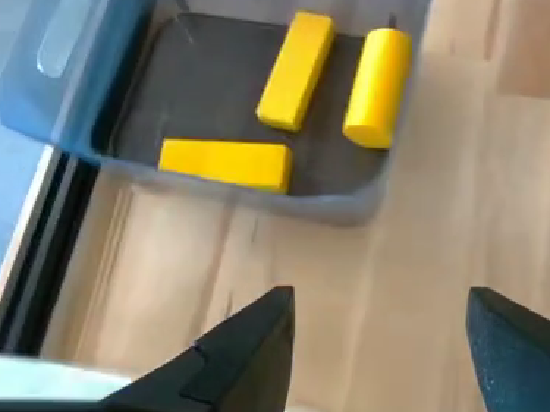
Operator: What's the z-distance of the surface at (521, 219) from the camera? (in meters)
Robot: approximately 0.24 m
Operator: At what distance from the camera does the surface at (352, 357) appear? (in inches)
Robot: approximately 10 in
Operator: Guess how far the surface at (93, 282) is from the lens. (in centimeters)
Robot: approximately 30 cm
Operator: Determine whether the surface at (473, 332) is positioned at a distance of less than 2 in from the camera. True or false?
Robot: false
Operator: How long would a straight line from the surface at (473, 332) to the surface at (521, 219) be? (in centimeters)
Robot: approximately 17 cm
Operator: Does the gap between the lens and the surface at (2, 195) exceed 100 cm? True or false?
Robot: true
